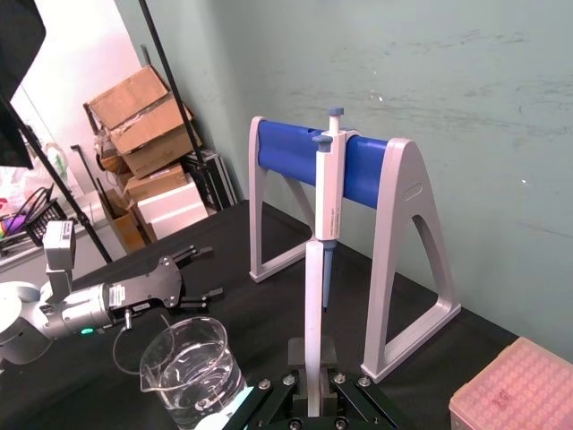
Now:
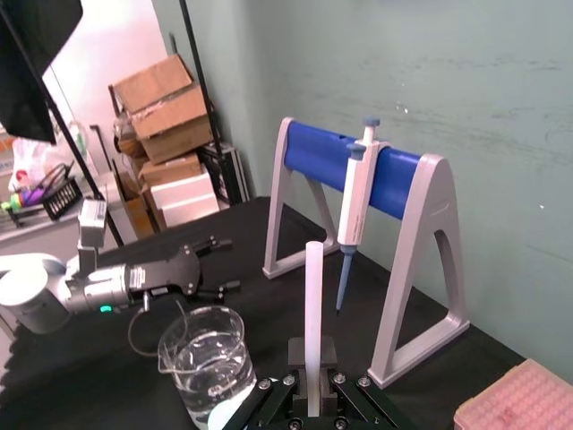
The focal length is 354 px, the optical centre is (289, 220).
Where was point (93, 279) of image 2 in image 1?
[70, 302]
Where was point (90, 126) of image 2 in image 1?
[71, 147]
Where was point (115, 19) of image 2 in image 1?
[84, 36]
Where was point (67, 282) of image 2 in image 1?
[42, 308]
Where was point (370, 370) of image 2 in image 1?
[363, 365]
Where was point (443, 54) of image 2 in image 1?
[410, 37]
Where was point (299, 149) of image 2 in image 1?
[271, 147]
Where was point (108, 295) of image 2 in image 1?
[88, 316]
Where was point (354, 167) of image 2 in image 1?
[323, 160]
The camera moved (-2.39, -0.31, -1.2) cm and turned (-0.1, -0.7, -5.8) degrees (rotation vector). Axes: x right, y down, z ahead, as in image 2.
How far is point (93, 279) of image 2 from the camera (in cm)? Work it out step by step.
Match in image 1: (70, 302)
Lens distortion: small
Corrected for the turn = (70, 302) rotated by (0.1, 0.7, 5.8) degrees = (69, 279)
Disparity in x = 69 - 93 = -24 px
Pixels from centre = 69 - 289 = -220 px
Depth = (focal length · move right - pixels from centre · move ahead) / disparity = (354 · (-2.39) - (-220) · (-1.2)) / (-24) = (-846.06 - 264) / (-24) = -1110.06 / (-24) = 46.3 cm
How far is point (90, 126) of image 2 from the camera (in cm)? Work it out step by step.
Match in image 1: (71, 147)
Lens distortion: small
Corrected for the turn = (71, 147) rotated by (0.1, 0.7, 5.8) degrees = (85, 126)
Disparity in x = 85 - 90 = -5 px, too small to triangulate
Depth ≈ 227.6 cm
